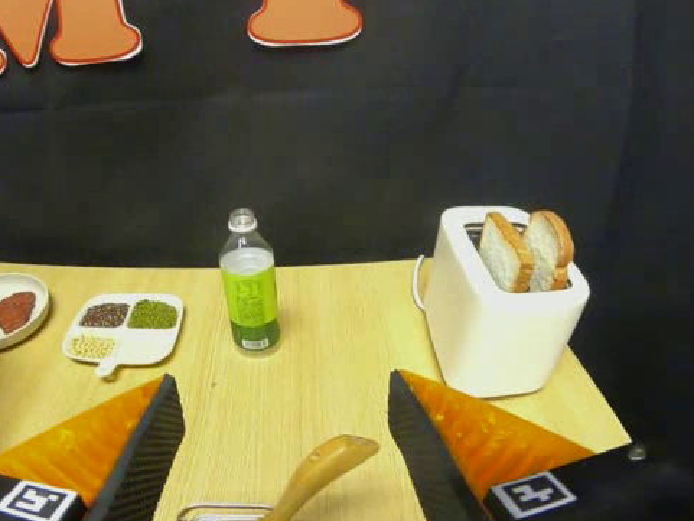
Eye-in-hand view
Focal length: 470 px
the wooden table near (334, 341) depth	22.5 inches.
pixel (358, 380) depth	20.3 inches.
pixel (388, 488) depth	15.1 inches.
pixel (400, 410) depth	5.8 inches.
